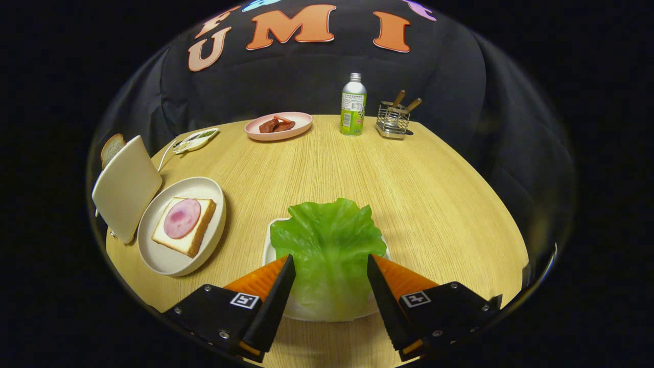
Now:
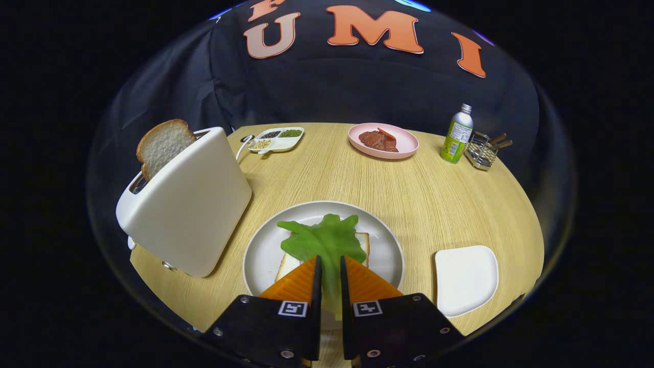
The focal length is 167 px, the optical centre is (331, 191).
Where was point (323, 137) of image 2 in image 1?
[232, 132]
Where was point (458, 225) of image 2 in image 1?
[324, 192]
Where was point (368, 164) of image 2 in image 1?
[253, 148]
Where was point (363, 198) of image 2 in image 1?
[231, 175]
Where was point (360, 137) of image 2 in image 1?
[260, 126]
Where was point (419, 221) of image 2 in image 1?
[273, 190]
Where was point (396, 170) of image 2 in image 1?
[277, 148]
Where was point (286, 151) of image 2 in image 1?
[198, 148]
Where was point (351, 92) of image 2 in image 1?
[266, 89]
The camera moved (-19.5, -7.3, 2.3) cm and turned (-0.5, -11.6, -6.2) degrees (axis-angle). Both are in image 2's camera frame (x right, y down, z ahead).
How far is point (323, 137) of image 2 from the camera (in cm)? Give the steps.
Same point in image 1: (232, 132)
Lens distortion: too large to triangulate
Estimated depth ≈ 51.4 cm
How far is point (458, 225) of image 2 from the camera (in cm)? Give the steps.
Same point in image 1: (324, 192)
Lens distortion: too large to triangulate
Estimated depth ≈ 24.3 cm
